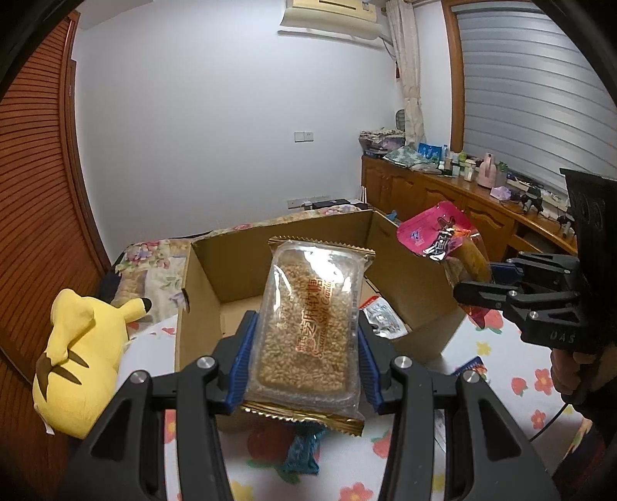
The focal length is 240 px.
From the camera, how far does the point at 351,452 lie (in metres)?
0.185

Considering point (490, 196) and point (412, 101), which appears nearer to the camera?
point (490, 196)

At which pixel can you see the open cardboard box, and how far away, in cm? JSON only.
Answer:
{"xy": [201, 278], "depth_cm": 31.5}

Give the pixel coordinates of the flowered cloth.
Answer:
(513,370)

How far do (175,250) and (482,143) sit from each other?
2.195 metres

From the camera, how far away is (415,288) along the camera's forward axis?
312mm

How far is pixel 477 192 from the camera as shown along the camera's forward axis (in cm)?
113.1

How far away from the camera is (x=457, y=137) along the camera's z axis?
144.3 cm

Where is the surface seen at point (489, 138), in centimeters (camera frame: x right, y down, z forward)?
(136.9, -87.2, 120.5)

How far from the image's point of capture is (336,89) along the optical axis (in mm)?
1694

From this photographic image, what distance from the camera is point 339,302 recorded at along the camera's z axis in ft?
0.378

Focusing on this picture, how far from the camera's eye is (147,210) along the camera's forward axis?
1654mm

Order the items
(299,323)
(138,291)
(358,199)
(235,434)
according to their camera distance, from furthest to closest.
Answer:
(358,199) > (138,291) > (235,434) > (299,323)

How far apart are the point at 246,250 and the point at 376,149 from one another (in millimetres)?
1959

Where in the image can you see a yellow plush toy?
(77,354)

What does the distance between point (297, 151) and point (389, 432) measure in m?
2.030

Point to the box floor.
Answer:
[239, 313]

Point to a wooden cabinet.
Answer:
(443, 196)

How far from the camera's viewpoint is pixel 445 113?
1.441m

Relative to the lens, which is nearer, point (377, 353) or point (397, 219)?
point (377, 353)

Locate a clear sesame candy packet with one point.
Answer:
[308, 320]

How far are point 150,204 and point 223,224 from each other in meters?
0.689

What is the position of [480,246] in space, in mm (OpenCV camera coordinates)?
(147, -8, 162)
